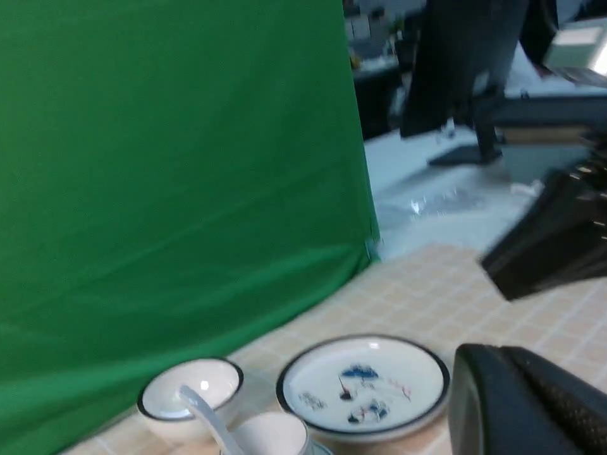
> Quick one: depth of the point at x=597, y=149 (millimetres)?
319
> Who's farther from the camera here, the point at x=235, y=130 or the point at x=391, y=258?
point at x=391, y=258
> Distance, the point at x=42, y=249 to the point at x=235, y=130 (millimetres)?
290
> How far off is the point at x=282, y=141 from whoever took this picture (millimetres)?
822
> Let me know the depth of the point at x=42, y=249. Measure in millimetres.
601
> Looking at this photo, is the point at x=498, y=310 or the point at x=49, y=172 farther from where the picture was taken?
point at x=498, y=310
